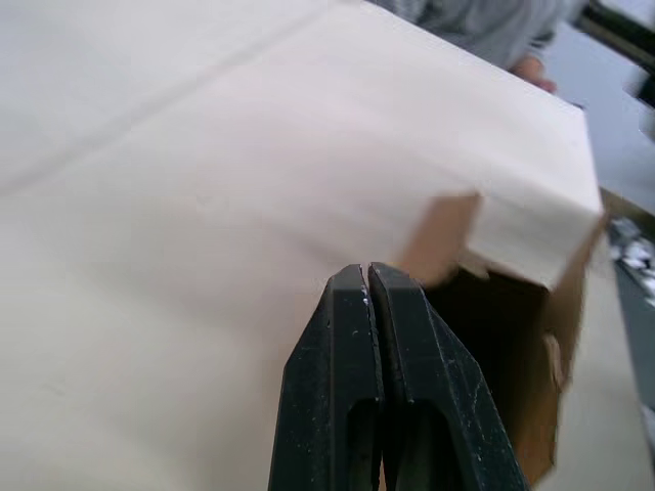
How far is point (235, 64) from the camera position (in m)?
0.35

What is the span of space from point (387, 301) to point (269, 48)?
37.4 cm

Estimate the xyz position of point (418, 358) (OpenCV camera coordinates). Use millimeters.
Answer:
(14, 17, 61)

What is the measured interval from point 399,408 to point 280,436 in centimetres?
1.7

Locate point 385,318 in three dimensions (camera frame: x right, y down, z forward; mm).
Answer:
(10, 13, 70)

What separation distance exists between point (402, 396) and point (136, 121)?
0.879 feet

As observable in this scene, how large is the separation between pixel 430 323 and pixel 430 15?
984mm

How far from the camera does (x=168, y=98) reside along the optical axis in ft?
0.95

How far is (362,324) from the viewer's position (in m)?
0.07

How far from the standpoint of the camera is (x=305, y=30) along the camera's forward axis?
0.43m

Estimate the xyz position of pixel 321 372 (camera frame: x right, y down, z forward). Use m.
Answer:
(-0.001, 0.020, 0.062)

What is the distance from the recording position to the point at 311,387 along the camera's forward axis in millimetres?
61

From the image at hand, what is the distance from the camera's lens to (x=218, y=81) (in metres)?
0.32

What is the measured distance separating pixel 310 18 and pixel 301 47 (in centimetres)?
8.3

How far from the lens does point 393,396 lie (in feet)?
0.19

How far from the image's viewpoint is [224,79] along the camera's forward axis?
0.33 m

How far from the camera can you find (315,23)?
1.500ft

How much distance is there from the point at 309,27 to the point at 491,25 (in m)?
0.66
